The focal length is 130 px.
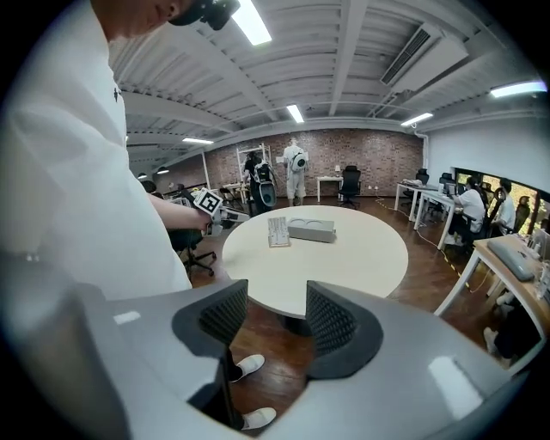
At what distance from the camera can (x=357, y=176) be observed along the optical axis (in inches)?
110.08

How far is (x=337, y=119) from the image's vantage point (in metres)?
2.794

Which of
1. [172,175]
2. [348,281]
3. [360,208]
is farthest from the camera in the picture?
[172,175]

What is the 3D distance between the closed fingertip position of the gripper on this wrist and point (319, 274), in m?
0.353

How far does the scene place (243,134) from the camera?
4022 millimetres

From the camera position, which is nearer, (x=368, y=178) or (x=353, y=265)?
(x=353, y=265)

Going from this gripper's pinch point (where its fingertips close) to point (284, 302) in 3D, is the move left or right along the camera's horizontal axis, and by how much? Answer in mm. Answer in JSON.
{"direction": "right", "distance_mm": 27}

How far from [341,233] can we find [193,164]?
6.128m

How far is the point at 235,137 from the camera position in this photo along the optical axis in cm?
412.7

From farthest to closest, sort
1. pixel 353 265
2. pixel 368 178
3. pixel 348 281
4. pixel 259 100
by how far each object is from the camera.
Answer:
1. pixel 368 178
2. pixel 259 100
3. pixel 353 265
4. pixel 348 281

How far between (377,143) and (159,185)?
964.3 centimetres

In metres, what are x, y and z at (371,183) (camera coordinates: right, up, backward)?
(2.850, 1.060, -3.357)

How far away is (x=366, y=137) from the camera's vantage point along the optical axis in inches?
116.29

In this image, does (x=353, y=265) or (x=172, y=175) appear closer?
(x=353, y=265)

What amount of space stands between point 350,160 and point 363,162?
0.395 meters

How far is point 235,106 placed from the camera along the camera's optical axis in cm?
261.4

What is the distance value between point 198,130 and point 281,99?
9.164 feet

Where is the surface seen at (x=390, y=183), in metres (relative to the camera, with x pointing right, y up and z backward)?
(3.414, 1.058, -3.119)

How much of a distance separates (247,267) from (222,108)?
12.709 ft

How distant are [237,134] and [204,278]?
15.106ft

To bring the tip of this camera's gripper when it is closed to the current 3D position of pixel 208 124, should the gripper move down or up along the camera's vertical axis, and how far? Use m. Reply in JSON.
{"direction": "up", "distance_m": 2.510}

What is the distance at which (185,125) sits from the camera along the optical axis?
9.116 feet

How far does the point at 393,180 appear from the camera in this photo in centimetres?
305.3

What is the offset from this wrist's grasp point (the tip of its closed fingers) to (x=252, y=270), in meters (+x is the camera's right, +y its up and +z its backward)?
(-0.083, -0.133, -0.338)

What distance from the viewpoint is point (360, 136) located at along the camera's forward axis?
300.6 cm

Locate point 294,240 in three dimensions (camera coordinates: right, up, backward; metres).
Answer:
(0.083, -0.105, -0.619)

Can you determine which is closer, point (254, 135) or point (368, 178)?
point (368, 178)
